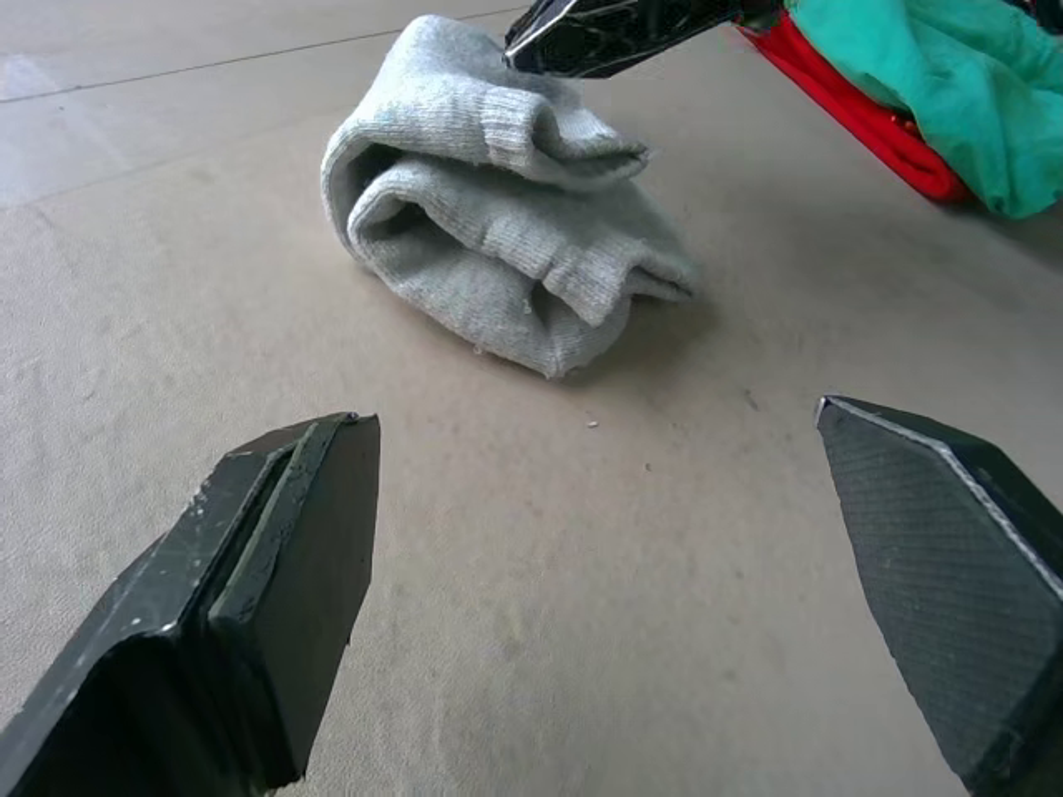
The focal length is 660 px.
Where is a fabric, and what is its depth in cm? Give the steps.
Location: (477, 190)
Endpoints: (357, 106), (637, 293)
Size in pixels = √((637 - 357)² + (293 - 106)²) = 337 px
Real size ≈ 9.1 cm
Distance = focal length · real size / size in pixels = 660 · 9.1 / 337 = 17.8 cm
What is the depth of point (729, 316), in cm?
23.2
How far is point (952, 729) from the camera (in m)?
0.07
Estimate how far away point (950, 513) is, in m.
0.07
